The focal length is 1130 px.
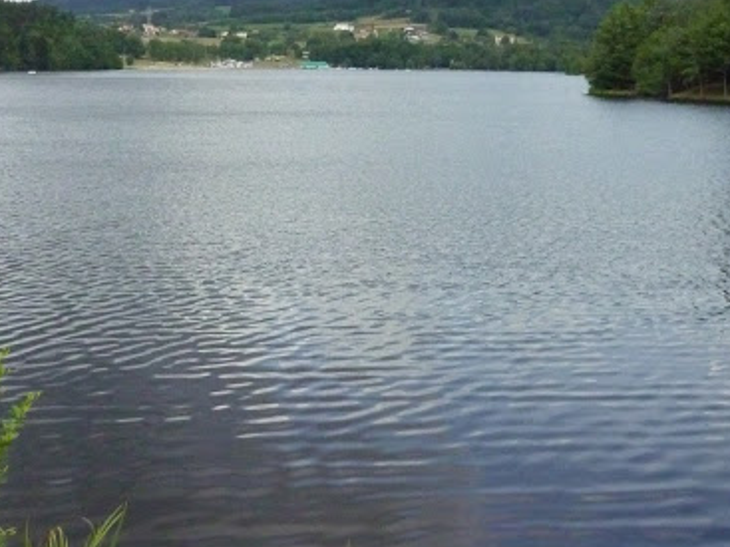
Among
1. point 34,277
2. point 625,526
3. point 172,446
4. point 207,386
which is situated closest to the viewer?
point 625,526

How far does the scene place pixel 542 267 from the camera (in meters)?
28.1

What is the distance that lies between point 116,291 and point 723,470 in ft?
47.4

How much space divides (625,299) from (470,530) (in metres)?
13.0

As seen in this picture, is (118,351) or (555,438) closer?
(555,438)

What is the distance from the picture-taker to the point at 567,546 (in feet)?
39.6

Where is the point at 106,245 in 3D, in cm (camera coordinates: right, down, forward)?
(-710, -76, 3084)

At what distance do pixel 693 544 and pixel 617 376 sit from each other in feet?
21.1

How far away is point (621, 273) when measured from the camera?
1082 inches

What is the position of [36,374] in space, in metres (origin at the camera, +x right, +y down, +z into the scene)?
(-5.31, 1.64, 18.18)

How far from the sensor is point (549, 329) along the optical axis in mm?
21662

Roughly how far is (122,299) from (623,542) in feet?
47.0

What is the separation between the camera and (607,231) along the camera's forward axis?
34157mm

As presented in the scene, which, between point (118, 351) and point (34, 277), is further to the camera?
point (34, 277)

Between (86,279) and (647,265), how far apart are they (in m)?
13.7

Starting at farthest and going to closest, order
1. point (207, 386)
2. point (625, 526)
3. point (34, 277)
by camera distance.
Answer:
point (34, 277) → point (207, 386) → point (625, 526)

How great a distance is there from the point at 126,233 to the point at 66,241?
6.86ft

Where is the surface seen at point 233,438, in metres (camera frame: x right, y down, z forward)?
(-1.79, 2.24, 15.38)

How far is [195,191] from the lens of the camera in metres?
44.3

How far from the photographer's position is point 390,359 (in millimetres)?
19438

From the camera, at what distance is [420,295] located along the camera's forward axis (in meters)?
24.7

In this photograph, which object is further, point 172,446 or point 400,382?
point 400,382

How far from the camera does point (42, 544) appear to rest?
11.8 metres
